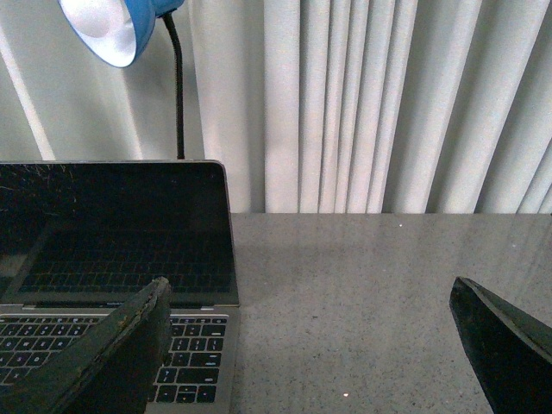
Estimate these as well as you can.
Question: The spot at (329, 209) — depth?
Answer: Around 63.0 cm.

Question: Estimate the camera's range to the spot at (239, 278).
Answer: Around 48.1 cm.

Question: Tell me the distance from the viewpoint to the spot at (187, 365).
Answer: I'd estimate 35.5 cm.

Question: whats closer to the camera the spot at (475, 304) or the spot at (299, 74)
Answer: That would be the spot at (475, 304).

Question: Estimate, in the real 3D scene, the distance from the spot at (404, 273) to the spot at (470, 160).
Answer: I get 24.7 cm.

